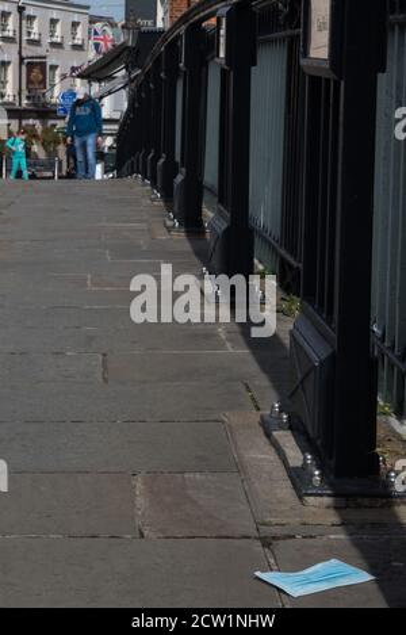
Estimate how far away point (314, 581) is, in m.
3.961
